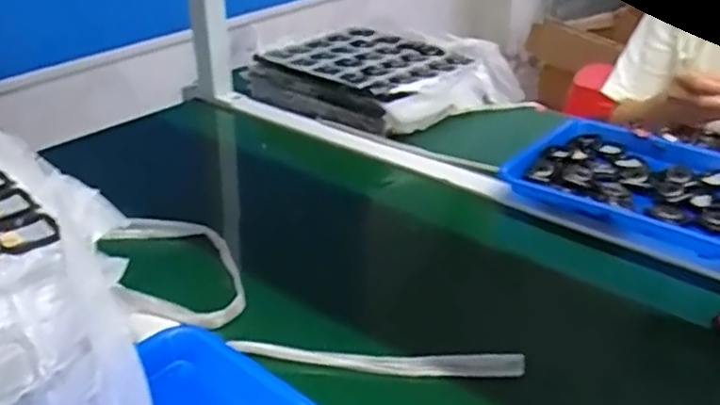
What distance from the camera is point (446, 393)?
1202 mm

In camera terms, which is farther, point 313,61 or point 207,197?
point 207,197

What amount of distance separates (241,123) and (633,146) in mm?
600

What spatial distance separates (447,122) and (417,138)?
0.068m

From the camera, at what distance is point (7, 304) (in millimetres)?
474

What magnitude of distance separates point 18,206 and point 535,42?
235.3 centimetres

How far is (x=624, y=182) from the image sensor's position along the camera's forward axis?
806mm

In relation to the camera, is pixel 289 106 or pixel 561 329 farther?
pixel 561 329

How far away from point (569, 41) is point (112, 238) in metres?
2.154

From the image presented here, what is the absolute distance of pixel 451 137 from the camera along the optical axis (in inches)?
39.99

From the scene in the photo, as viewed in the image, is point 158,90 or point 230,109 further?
point 158,90

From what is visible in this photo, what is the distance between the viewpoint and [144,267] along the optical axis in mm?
730

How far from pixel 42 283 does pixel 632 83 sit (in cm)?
89.9

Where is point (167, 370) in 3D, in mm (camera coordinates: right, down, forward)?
(-156, 136, 549)

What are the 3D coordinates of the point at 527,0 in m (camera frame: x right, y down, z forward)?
(0.686, -0.829, 2.781)

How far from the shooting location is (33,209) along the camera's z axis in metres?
0.535

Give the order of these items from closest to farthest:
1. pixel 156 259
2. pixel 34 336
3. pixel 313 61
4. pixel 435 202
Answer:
pixel 34 336, pixel 156 259, pixel 313 61, pixel 435 202

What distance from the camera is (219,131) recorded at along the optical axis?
43.94 inches

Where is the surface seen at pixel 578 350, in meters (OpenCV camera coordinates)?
(0.360, 0.245, 1.119)

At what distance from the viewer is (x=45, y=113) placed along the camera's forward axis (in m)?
1.536

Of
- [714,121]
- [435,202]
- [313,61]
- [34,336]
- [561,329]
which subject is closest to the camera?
[34,336]

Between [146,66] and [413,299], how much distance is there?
3.399 ft

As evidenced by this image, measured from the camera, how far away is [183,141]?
45.04 inches
